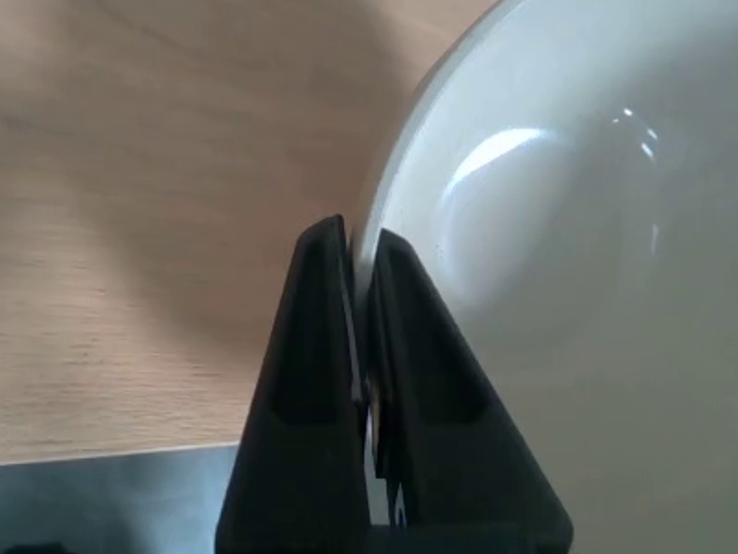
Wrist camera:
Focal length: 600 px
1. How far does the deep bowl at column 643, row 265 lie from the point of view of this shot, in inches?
About 7.0 inches from the camera.
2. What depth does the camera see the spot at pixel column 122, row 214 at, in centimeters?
It's about 13.7 centimeters away.
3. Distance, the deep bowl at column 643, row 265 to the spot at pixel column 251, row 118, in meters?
They're about 0.119 meters apart.
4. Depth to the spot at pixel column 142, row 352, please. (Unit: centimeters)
13.4 centimeters from the camera.
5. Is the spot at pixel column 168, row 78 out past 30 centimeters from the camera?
no
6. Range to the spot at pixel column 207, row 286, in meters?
That's 0.150 meters.
